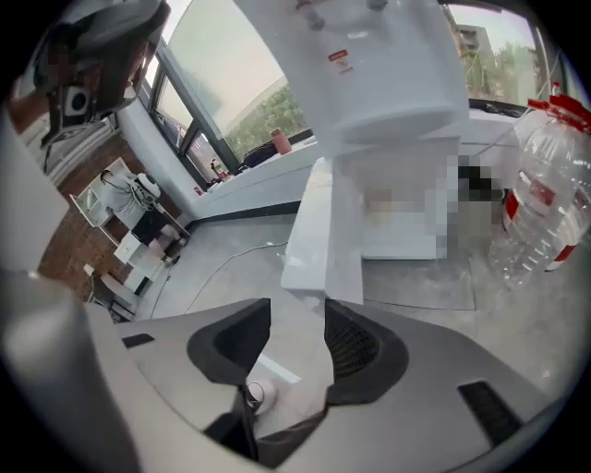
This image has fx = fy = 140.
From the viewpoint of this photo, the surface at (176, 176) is 1534 millimeters away.
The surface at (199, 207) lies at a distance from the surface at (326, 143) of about 1972 millimeters.
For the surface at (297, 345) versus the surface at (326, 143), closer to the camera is the surface at (326, 143).
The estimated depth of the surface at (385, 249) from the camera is 428 millimeters.
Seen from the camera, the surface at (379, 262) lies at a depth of 441 millimeters.
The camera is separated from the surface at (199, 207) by 1651 millimeters.
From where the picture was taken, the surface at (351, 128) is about 218 millimeters away.
